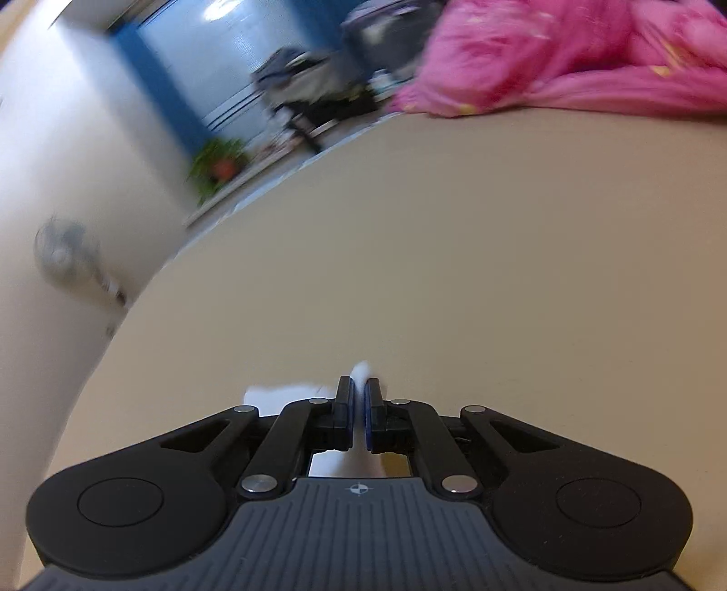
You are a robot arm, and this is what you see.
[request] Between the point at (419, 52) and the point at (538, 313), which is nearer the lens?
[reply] The point at (538, 313).
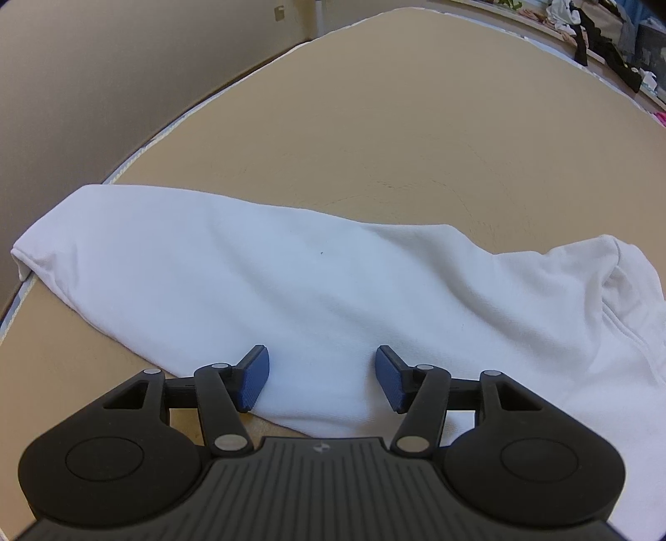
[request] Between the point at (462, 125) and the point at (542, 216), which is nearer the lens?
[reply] The point at (542, 216).
